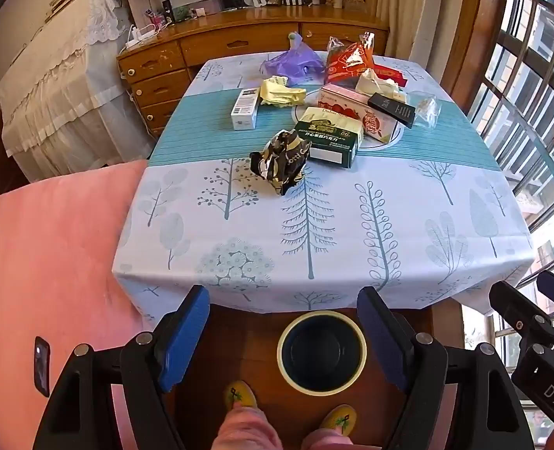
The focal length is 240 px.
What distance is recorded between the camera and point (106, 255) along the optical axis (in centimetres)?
42.6

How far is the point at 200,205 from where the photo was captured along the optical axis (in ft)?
1.01

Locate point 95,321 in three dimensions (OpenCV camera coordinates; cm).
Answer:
(-37.1, 19.5, 35.2)

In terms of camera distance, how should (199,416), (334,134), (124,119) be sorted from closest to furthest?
(334,134), (199,416), (124,119)

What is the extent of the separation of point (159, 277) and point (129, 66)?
114.1 cm

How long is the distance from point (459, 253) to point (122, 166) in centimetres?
78.5

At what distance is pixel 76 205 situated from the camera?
0.51 meters

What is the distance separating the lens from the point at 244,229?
0.928 feet

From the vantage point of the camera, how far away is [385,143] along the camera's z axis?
0.34 metres

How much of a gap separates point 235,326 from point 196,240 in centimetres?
65.6

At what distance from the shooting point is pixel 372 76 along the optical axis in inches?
13.54

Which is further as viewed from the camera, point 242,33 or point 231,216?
point 242,33

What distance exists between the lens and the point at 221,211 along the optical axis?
0.984 ft

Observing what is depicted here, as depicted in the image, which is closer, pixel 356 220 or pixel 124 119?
pixel 356 220

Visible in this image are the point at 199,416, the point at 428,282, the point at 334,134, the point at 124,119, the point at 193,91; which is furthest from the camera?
the point at 124,119

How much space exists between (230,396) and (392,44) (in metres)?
1.44

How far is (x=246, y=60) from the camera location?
1.830ft

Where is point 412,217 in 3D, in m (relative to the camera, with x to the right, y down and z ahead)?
(0.174, -0.011, 0.272)

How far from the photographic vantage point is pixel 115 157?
1208mm

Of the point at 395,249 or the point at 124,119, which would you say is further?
the point at 124,119

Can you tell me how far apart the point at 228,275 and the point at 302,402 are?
28.08 inches

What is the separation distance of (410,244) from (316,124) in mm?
211

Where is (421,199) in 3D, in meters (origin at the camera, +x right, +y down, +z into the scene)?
(0.199, -0.035, 0.284)
